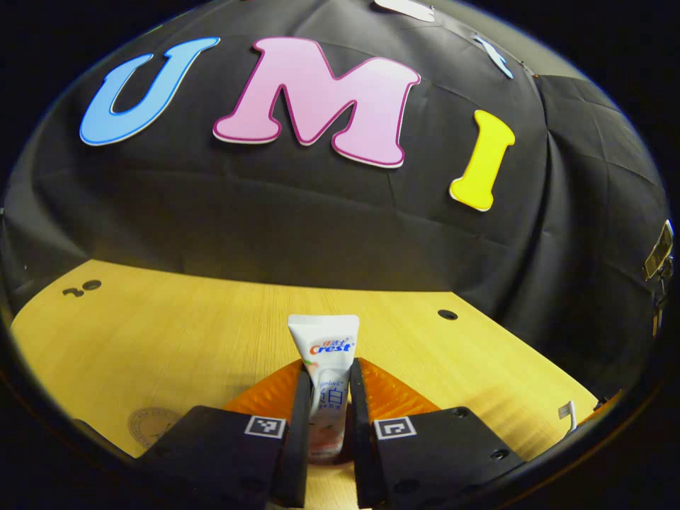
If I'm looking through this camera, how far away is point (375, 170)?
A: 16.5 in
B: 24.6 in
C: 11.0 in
A: 16.5 in
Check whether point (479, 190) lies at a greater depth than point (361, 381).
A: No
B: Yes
B: Yes
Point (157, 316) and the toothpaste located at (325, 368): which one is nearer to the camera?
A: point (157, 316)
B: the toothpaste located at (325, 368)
B: the toothpaste located at (325, 368)
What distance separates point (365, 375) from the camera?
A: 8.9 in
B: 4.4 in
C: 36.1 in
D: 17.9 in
B: 4.4 in
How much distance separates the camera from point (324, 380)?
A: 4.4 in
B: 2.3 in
A: 4.4 in
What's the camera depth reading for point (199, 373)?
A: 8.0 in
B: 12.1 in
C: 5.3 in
A: 8.0 in
